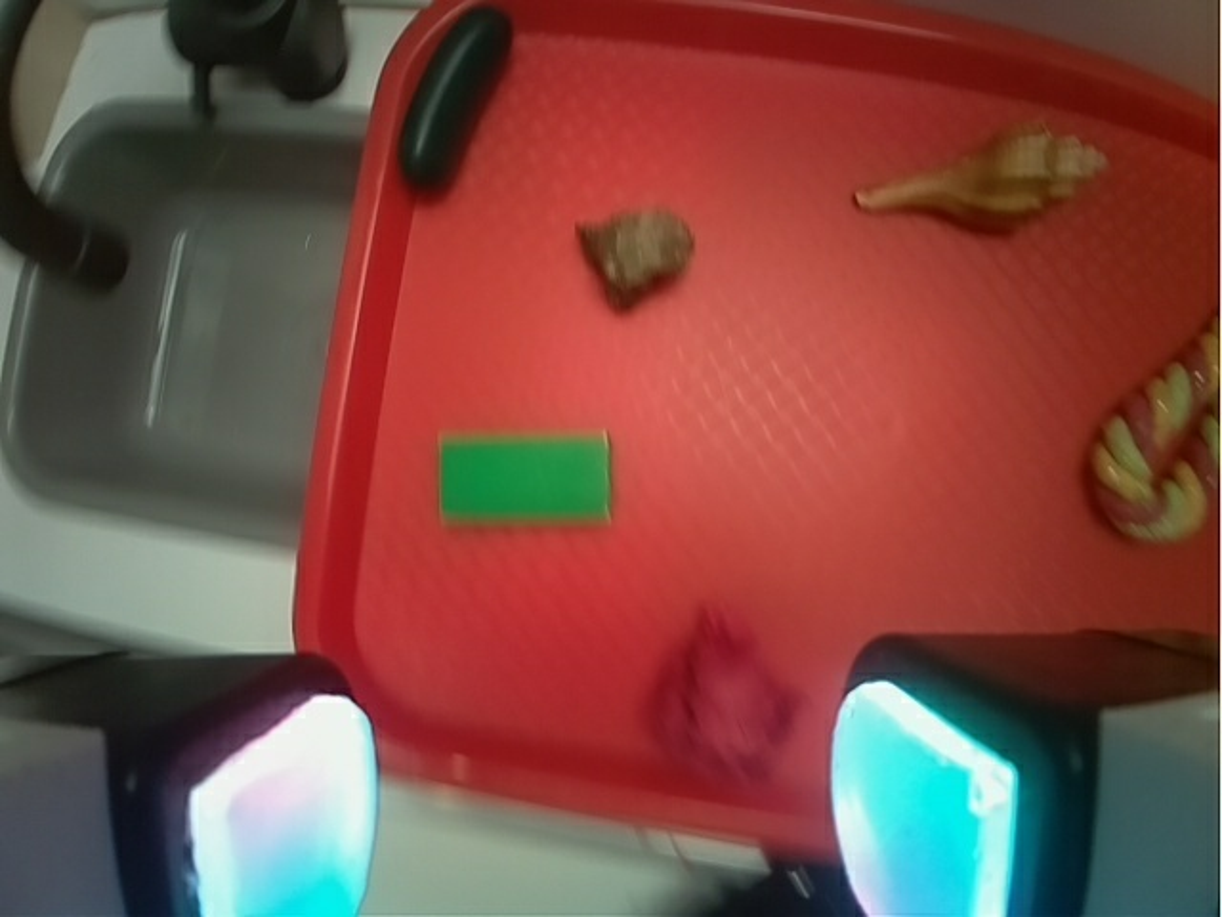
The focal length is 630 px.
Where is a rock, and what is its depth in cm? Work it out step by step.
Position in the image: (638, 253)
Edges: (596, 270), (684, 224)
Apparent size = sqrt((684 - 596)**2 + (270 - 224)**2) = 99 px
Actual size ~ 3.5 cm
Distance = focal length * actual size / apparent size = 630 * 3.5 / 99 = 22.3 cm
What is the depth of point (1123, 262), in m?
0.225
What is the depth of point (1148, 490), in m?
0.212
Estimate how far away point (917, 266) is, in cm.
23.2
